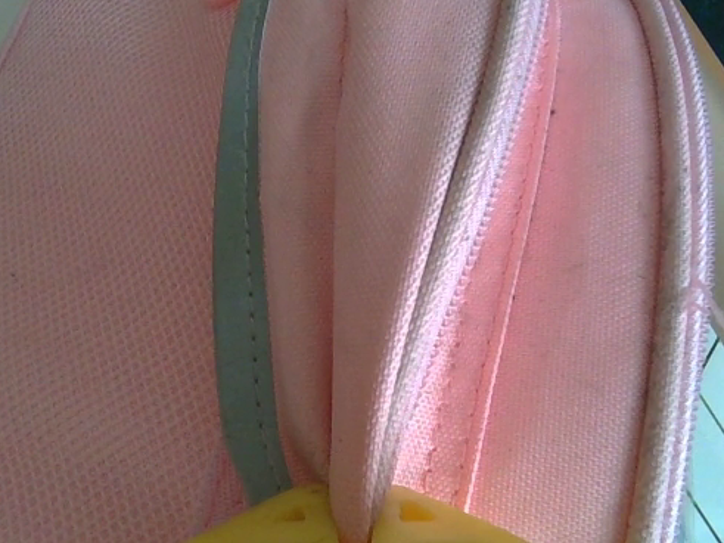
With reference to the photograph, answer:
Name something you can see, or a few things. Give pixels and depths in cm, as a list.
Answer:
- bag (58, 360): 11.0 cm

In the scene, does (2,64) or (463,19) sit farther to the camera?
(2,64)

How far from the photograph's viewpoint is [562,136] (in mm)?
117

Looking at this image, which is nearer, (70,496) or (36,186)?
(70,496)

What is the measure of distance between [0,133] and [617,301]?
13.3 centimetres

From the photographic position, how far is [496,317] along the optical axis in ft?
0.339

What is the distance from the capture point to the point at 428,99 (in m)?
0.092

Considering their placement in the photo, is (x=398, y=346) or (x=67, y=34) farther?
(x=67, y=34)

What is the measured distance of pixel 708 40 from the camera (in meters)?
0.581

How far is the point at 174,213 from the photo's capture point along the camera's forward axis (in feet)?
0.401

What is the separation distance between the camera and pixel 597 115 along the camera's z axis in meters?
0.119

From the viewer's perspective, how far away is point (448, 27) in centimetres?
9.7

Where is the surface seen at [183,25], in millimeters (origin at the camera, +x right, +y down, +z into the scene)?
(-44, -60, 143)

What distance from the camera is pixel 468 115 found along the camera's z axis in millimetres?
90

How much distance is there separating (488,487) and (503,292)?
0.033m

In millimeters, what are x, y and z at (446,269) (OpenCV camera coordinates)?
(12, 0, 83)

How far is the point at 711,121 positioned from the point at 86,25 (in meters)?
0.625
